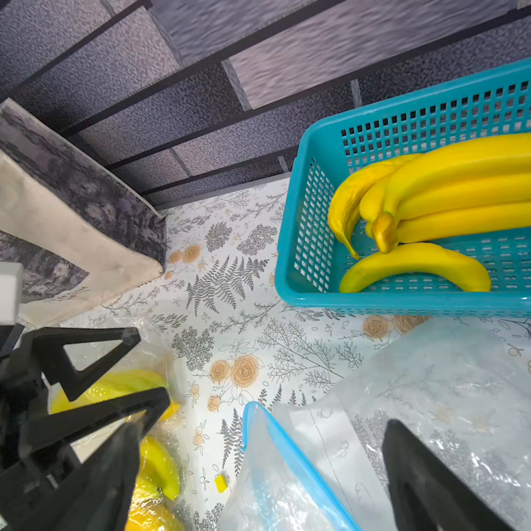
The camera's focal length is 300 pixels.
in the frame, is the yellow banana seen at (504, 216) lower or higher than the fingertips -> higher
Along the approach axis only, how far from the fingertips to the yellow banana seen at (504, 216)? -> 24 centimeters
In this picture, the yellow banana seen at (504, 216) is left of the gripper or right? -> right
